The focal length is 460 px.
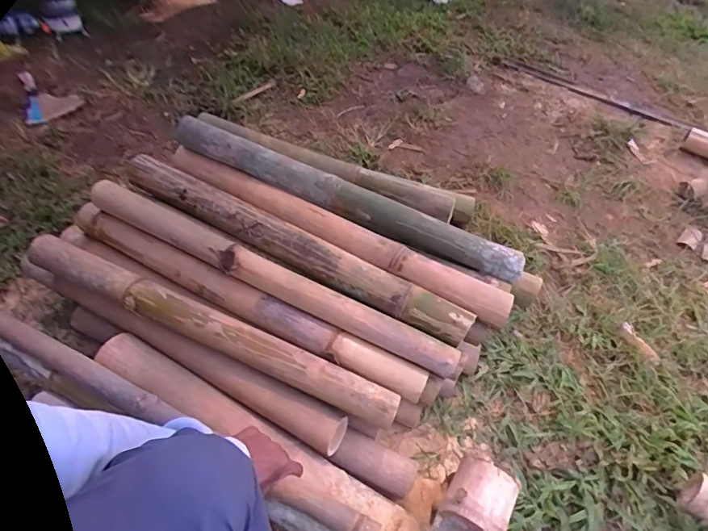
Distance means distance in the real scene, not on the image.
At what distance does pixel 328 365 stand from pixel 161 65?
1482 millimetres

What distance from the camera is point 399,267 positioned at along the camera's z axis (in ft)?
2.667

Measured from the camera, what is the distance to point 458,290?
0.789 metres

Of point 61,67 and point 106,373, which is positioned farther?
point 61,67

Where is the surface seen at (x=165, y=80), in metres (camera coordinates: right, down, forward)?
(-0.667, -0.655, 1.640)

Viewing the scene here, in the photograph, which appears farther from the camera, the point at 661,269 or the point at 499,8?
the point at 499,8

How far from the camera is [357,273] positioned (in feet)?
2.584

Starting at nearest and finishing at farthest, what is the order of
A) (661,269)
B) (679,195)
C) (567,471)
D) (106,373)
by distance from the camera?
(106,373)
(567,471)
(661,269)
(679,195)

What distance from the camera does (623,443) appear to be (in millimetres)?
882

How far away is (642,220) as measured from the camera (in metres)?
1.353

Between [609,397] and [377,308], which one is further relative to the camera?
[609,397]

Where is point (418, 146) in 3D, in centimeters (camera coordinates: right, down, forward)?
(19.7, -36.3, 141.5)

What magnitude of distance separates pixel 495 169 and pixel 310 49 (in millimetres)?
837

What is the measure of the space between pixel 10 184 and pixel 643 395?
5.147 ft

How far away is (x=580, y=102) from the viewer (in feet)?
5.472

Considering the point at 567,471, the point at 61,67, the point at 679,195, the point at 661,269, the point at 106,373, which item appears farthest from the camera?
the point at 61,67

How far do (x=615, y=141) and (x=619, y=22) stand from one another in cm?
99.5

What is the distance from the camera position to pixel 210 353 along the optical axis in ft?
2.509

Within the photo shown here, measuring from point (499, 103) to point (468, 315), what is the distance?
111.5 centimetres

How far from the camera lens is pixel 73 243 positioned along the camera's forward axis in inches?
34.39

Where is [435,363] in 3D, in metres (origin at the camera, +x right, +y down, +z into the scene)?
(0.129, 0.155, 0.731)

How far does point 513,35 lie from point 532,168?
83.7 centimetres

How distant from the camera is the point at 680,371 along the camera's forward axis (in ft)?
3.276
